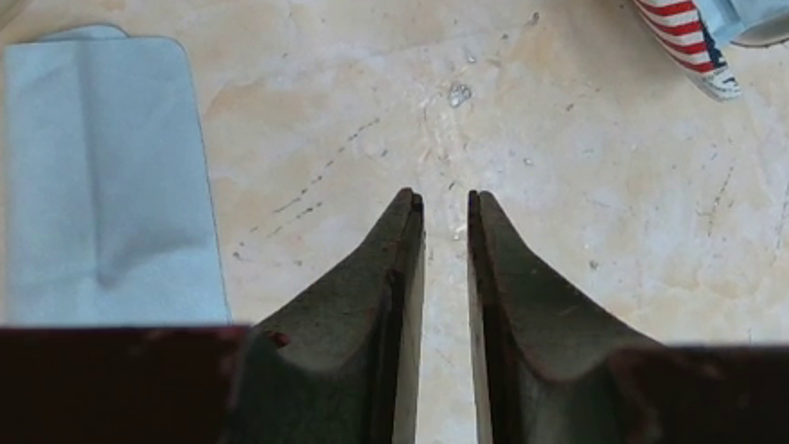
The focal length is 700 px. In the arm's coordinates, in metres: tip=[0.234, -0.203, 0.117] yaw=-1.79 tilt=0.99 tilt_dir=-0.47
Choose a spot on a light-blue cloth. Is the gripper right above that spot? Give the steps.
Light-blue cloth: pixel (112, 236)
Spot straight below the gripper: (346, 195)
Offset right in the picture ≈ -0.075 m
Offset up in the picture ≈ -0.012 m
Picture right, in the arm's axes = (cos(yaw), sin(yaw)) = (cos(-1.79), sin(-1.79)) = (-0.217, -0.976)
Picture up, in the arm's axes = (-sin(yaw), cos(yaw)) = (0.976, -0.217)
Move = offset right * picture right + offset up * picture up = -0.075 * (-0.217, -0.976) + (-0.012) * (0.976, -0.217) = (0.005, 0.076) m
Goal = tip + move = (0.234, -0.203) + (0.005, 0.076) = (0.239, -0.127) m
Length of the move = sqrt(0.005^2 + 0.076^2) = 0.076 m
Lined up (within 0.02 m)? 0.076 >= 0.02, so no
